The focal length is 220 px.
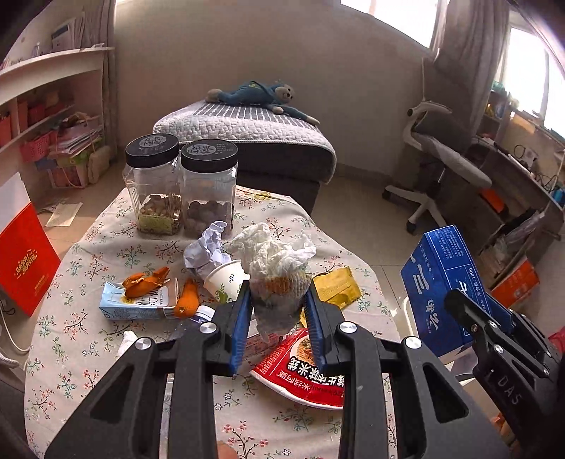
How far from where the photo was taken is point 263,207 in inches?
17.94

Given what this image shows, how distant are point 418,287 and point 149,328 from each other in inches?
12.45

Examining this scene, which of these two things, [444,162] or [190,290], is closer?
[190,290]

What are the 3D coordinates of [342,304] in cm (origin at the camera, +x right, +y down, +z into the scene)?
(10.1, 11.1, 32.1)

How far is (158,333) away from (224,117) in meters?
0.596

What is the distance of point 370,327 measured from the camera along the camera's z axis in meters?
0.302

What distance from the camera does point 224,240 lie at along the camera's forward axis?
14.66 inches

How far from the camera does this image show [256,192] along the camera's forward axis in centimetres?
49.6

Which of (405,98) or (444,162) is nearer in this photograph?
(444,162)

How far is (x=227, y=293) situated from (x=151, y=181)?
20.4cm

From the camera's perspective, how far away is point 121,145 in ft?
3.326

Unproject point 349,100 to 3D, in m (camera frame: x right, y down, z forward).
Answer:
(0.405, -0.753, 1.023)

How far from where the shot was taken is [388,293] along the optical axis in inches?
27.37

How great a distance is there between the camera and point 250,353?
0.773 feet

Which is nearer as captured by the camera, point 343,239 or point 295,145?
point 295,145

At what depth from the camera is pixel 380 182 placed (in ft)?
4.516

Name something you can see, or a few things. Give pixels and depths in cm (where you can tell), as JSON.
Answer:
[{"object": "orange net sleeve", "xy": [277, 279]}, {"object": "red noodle wrapper", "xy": [304, 378], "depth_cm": 19.6}]

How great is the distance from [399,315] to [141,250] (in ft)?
1.542
